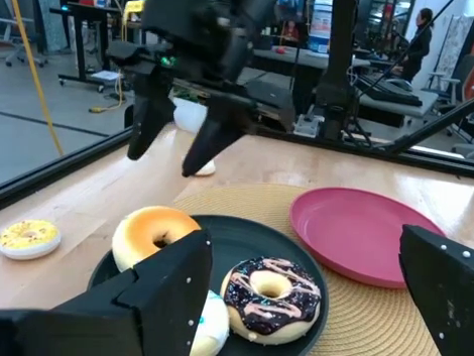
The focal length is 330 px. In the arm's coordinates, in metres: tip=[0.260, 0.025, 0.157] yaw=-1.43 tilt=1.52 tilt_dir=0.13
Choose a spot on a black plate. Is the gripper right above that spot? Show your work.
Black plate: pixel (246, 240)
Spot straight below the gripper: below the image
Gap right in the image ≈ -0.017 m
Gap up in the image ≈ 0.209 m
Image right, in the arm's axes = (cos(yaw), sin(yaw)) = (cos(-1.43), sin(-1.43)) = (0.140, -0.990)
Image up, in the arm's axes = (-sin(yaw), cos(yaw)) = (0.990, 0.140)
Move = gap right × image right + gap up × image up = -0.017 × (0.140, -0.990) + 0.209 × (0.990, 0.140) = (0.205, 0.046) m
New position = tip + move = (0.260, 0.025) + (0.205, 0.046) = (0.465, 0.071) m
Length of the move = √(0.205² + 0.046²) = 0.210 m
Lined up (within 0.02 m)? 0.210 ≥ 0.02, so no
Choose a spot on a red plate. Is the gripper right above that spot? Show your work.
Red plate: pixel (347, 221)
Spot straight below the gripper: below the image
Gap right in the image ≈ 0.114 m
Gap up in the image ≈ 0.292 m
Image right, in the arm's axes = (cos(yaw), sin(yaw)) = (cos(-1.43), sin(-1.43)) = (0.140, -0.990)
Image up, in the arm's axes = (-sin(yaw), cos(yaw)) = (0.990, 0.140)
Move = gap right × image right + gap up × image up = 0.114 × (0.140, -0.990) + 0.292 × (0.990, 0.140) = (0.305, -0.072) m
New position = tip + move = (0.260, 0.025) + (0.305, -0.072) = (0.565, -0.047) m
Length of the move = √(0.305² + (-0.072)²) = 0.313 m
Lined up (within 0.02 m)? 0.313 ≥ 0.02, so no
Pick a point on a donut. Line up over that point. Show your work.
Donut: pixel (271, 294)
Spot straight below the gripper: below the image
Gap right in the image ≈ 0.010 m
Gap up in the image ≈ 0.119 m
Image right, in the arm's axes = (cos(yaw), sin(yaw)) = (cos(-1.43), sin(-1.43)) = (0.140, -0.990)
Image up, in the arm's axes = (-sin(yaw), cos(yaw)) = (0.990, 0.140)
Move = gap right × image right + gap up × image up = 0.010 × (0.140, -0.990) + 0.119 × (0.990, 0.140) = (0.119, 0.007) m
New position = tip + move = (0.260, 0.025) + (0.119, 0.007) = (0.379, 0.032) m
Length of the move = √(0.119² + 0.007²) = 0.119 m
Lined up already (within 0.02 m)? 0.119 ≥ 0.02, so no
